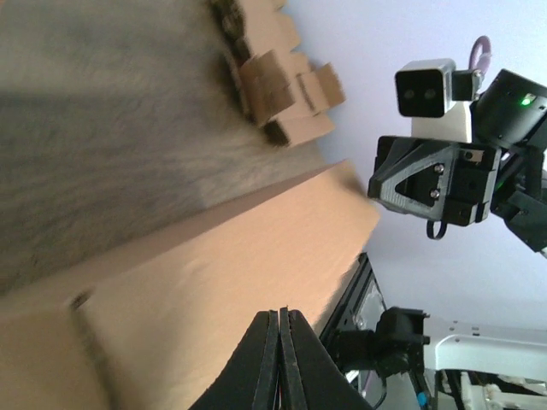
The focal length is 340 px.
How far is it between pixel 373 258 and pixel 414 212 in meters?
0.60

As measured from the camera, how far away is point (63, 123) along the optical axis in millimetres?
281

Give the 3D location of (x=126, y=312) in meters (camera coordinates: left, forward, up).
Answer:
(0.043, 0.094, -0.030)

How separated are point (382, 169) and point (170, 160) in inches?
9.11

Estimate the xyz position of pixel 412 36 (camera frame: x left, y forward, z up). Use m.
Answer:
(-0.270, 0.662, 0.343)

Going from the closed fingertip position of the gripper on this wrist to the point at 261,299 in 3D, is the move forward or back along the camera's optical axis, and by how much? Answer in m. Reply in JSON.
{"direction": "forward", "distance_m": 0.044}

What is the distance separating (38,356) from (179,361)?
4.0cm

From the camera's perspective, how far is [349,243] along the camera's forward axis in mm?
235

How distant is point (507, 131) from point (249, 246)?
29.5 centimetres

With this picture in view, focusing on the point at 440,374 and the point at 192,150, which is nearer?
the point at 192,150

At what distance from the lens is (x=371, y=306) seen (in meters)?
0.77

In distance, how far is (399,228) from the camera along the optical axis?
31.11 inches

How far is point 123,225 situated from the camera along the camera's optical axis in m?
0.30

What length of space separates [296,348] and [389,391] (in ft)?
2.60

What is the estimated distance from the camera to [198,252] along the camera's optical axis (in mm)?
122

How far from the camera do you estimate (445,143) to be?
26.7 centimetres

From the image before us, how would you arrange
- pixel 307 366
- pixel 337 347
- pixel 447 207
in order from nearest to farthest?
pixel 307 366, pixel 447 207, pixel 337 347

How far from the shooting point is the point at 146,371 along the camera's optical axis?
0.299 feet

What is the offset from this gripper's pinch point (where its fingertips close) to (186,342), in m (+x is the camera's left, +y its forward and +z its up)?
(0.029, 0.009, -0.007)

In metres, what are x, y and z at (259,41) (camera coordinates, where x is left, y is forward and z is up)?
(0.031, 0.583, 0.292)

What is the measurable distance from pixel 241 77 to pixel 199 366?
45.8 centimetres

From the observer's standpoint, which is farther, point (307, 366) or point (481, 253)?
point (481, 253)

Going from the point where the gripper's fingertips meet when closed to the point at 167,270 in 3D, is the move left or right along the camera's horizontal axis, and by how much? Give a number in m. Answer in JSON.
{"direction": "left", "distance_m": 0.037}

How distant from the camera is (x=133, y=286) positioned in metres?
0.10

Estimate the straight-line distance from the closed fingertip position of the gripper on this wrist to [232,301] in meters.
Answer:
0.04

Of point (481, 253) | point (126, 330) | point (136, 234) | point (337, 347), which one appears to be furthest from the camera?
point (481, 253)

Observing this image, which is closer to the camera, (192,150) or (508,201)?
(508,201)
